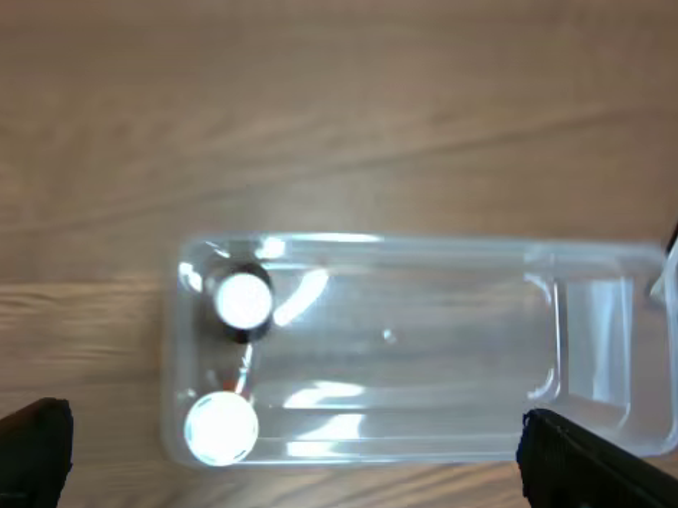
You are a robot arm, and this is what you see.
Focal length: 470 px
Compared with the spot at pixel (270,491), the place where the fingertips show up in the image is higher.
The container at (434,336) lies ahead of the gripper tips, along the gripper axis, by 24.4 cm.
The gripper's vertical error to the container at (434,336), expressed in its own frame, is 15.1 cm down.
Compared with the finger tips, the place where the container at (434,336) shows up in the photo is higher.
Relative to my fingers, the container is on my right.
